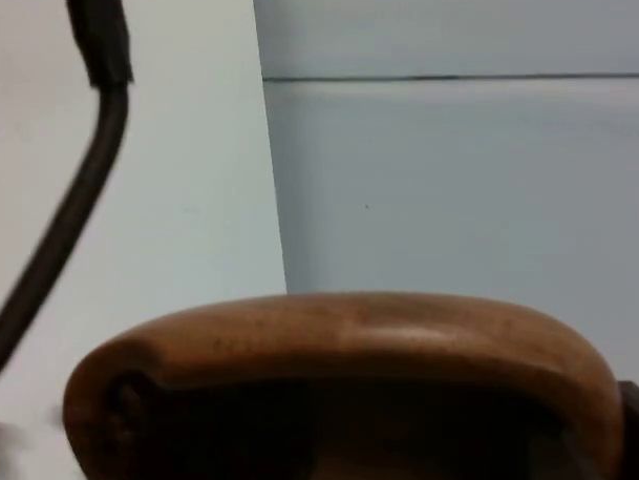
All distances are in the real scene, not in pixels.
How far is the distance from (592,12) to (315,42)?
0.213m

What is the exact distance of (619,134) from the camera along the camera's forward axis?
431 millimetres

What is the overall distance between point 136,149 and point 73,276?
0.096 meters

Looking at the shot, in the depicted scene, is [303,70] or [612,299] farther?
[303,70]

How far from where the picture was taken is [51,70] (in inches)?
15.00

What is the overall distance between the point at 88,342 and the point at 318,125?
26.1 centimetres

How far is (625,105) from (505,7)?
0.103 meters

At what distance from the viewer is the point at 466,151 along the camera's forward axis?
0.491 m

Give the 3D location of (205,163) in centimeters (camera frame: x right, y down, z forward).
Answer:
(-8.9, -6.0, 49.9)

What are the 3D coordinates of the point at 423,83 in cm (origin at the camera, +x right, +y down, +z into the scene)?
(7.9, -11.9, 49.1)

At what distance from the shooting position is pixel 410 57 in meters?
0.489

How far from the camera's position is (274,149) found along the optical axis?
1.939 ft

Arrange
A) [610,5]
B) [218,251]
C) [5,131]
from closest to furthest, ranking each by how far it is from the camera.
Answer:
[5,131], [610,5], [218,251]

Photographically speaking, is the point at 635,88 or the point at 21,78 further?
the point at 635,88

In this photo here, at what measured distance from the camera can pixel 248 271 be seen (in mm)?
563

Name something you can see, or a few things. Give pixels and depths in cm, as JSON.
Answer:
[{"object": "white table", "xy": [189, 194], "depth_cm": 48.9}, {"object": "grey partition wall", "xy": [462, 186], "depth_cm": 50.4}]

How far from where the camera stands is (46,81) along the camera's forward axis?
0.378 meters

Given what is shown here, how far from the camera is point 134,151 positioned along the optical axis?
44.0 cm
